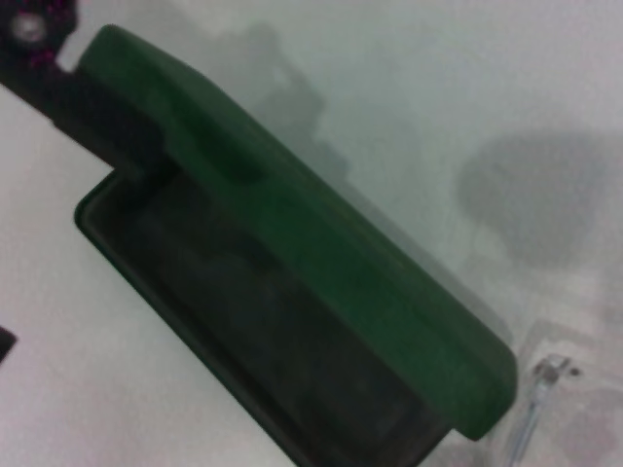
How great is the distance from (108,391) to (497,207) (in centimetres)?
17.0

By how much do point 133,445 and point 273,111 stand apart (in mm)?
146

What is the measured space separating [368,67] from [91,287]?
5.86 inches

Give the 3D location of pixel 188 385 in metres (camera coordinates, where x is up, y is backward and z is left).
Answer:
(-0.060, -0.234, 0.051)

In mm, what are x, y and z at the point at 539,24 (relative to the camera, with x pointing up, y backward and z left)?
(87, -245, -91)

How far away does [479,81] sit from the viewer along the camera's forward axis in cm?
24.3

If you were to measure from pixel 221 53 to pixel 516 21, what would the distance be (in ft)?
0.415

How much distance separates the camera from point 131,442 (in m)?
0.231

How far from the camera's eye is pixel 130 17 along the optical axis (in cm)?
27.6

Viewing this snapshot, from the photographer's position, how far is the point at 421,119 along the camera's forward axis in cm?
24.3

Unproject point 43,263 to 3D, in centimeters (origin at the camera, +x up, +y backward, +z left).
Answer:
(-1.2, -25.4, 11.7)

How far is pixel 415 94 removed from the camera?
24.5 centimetres

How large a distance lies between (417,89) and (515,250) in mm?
77

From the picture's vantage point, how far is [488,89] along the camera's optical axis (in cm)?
24.2

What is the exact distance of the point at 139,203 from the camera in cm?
24.9

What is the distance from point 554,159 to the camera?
23.3cm

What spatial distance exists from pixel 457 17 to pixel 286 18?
0.243 feet

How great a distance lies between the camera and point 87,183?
0.260 meters
